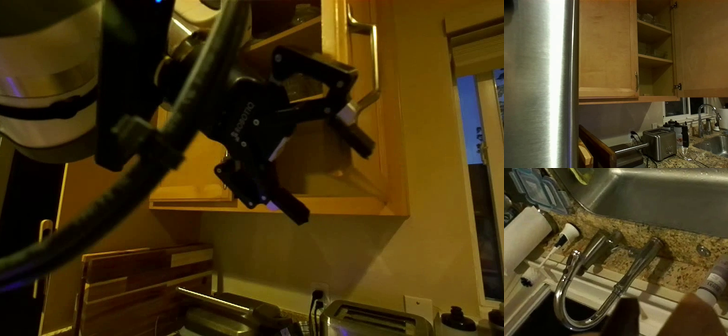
The range from the camera to the point at column 504, row 273 is 1.60 metres.
Of the point at column 714, row 295 and the point at column 663, row 303, the one sitting further away is the point at column 663, row 303.
Relative to the camera, the point at column 707, row 291 sits at a depth of 0.95 metres.
In camera coordinates, the point at column 511, row 237 has a depth of 1.61 metres.
The distance of the point at column 707, row 291 from the point at column 663, row 303 is about 0.23 metres.
The distance between the lens and the point at column 680, row 185 is 1.25 metres.
By my estimate, the point at column 612, row 239 is 1.40 metres from the camera.
